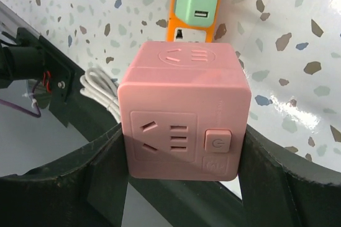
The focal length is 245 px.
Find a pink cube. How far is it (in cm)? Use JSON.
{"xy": [184, 111], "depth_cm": 10.7}
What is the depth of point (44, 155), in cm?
53.9
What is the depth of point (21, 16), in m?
0.522
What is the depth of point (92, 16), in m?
0.400
